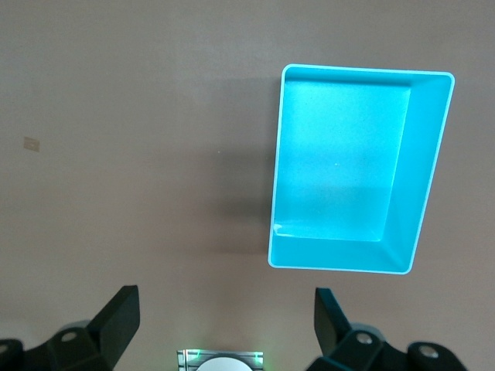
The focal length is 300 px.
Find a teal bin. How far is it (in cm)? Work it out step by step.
Pixel: (361, 129)
Endpoints: (275, 163), (432, 175)
Size in pixels = √((432 - 275)² + (175 - 163)²) = 157 px
Actual size ≈ 25.3 cm
Depth = focal length · actual size / size in pixels = 300 · 25.3 / 157 = 48.3 cm
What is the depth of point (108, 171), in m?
0.57
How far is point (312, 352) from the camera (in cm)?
66.9
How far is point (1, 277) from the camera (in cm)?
63.8
